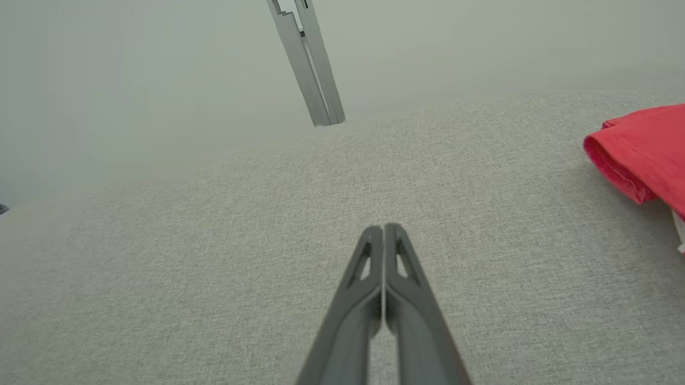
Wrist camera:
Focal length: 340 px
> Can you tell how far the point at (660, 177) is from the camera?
Approximately 17.6 cm
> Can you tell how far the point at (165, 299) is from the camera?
Approximately 27.0 cm
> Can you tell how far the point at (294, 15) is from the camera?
Approximately 65.3 cm
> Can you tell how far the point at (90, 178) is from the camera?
Approximately 92.9 cm
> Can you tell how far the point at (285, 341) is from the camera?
Approximately 21.5 cm
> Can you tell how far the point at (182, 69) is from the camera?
Approximately 73.4 cm
